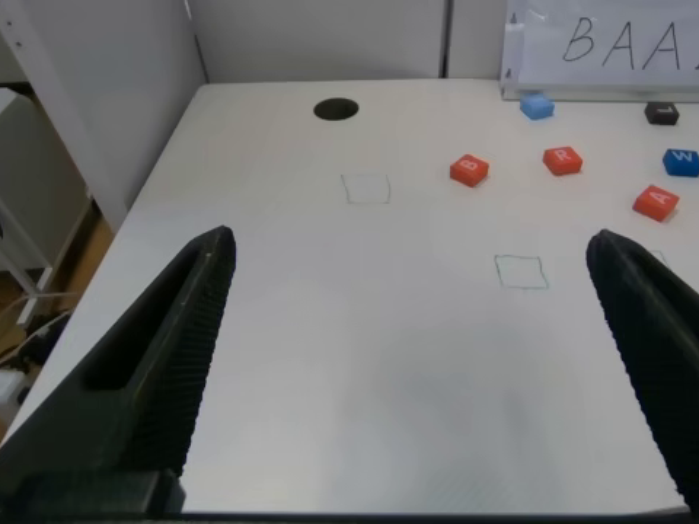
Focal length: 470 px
Between pixel (558,264) and pixel (609,284), the one lying at greater depth is pixel (558,264).
The distance between the lens and pixel (658,278) is 9.7 cm.
The range from the camera to pixel (539,268) is 40.8 cm.
From the viewpoint of this photo, pixel (63,310) is 130.7 cm away.
Pixel (520,144) sits 53.9 cm from the camera.
From where the picture was taken, pixel (290,187) is about 50.7 cm away.
